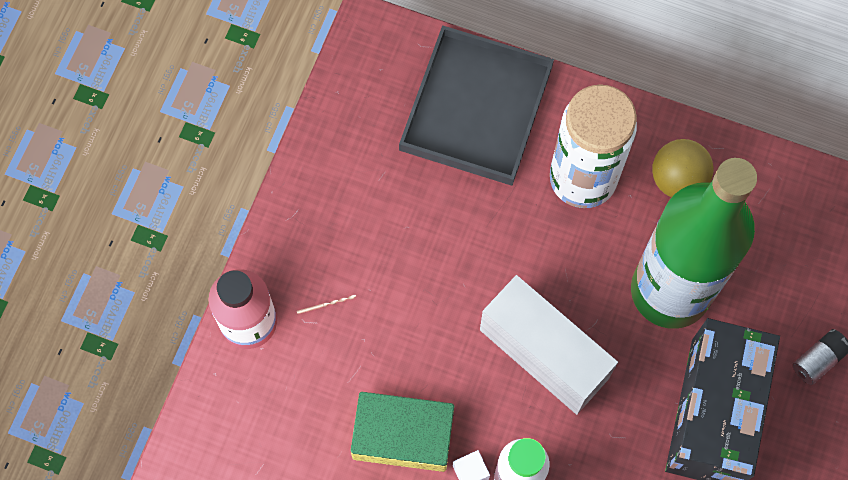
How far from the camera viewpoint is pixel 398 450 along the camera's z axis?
4.269 ft

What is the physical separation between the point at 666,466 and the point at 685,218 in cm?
26.8

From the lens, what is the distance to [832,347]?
1344 millimetres

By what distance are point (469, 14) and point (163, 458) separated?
62.8 centimetres

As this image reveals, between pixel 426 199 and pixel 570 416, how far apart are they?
247 millimetres

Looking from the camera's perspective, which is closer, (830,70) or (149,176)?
(830,70)

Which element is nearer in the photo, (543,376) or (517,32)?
(543,376)

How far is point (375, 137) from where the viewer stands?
1435mm

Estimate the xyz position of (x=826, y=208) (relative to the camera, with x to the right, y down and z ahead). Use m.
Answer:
(0.384, -0.030, 1.413)

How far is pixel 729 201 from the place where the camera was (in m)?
1.111

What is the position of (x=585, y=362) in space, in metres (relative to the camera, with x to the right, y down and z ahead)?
(0.141, 0.107, 1.297)

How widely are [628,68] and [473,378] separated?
18.24 inches

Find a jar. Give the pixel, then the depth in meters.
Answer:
(592, 146), 1.269 meters

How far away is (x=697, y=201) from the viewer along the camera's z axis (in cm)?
116.8

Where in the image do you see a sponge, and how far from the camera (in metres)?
[402, 431], 1.307 metres

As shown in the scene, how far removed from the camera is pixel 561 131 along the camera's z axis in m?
1.301

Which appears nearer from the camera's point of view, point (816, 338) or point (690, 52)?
point (816, 338)

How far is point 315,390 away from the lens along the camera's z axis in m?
1.357

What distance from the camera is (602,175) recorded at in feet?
4.345
